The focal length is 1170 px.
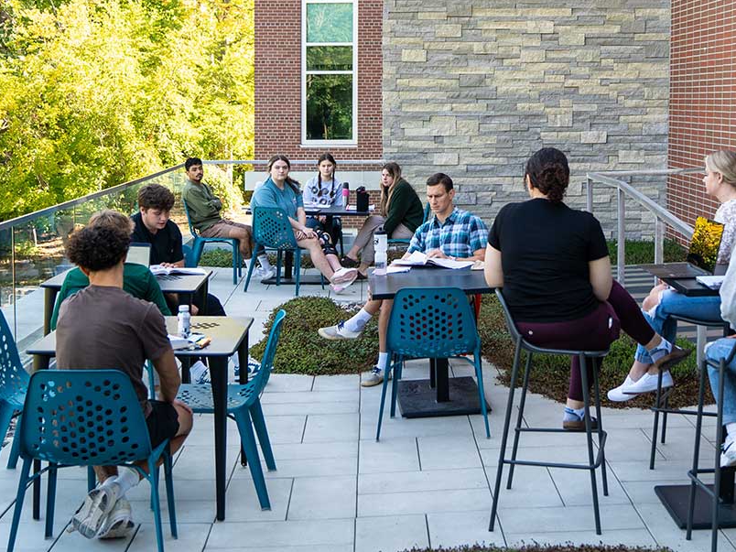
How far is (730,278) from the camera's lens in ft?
15.4

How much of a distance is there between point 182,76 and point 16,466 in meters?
20.3

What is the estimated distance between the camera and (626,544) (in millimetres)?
4891

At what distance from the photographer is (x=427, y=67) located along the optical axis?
14715 mm

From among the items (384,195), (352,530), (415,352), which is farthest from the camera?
(384,195)

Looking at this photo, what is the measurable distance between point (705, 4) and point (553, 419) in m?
7.78

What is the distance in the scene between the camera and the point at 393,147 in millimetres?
14902

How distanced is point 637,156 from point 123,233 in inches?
422

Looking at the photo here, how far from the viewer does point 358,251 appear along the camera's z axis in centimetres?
1217

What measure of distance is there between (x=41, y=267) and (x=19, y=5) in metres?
20.5

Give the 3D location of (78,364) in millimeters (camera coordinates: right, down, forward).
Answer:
(-1178, 362, 4847)

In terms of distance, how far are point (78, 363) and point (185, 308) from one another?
47.7 inches

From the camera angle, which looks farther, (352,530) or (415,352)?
(415,352)

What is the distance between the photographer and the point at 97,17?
2531cm

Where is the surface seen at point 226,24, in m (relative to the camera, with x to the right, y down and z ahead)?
(-3.72, -6.65, 31.21)

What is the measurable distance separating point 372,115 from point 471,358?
902 cm

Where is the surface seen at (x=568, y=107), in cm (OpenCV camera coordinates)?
(253, -213, 1471)

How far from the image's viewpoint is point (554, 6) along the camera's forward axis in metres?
14.5

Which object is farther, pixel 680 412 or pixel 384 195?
pixel 384 195

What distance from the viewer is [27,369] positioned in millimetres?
7924

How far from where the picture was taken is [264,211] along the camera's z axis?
11.6 m

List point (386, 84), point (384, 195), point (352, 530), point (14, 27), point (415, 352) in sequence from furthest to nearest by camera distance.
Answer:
point (14, 27)
point (386, 84)
point (384, 195)
point (415, 352)
point (352, 530)

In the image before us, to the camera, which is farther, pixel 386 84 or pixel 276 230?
pixel 386 84
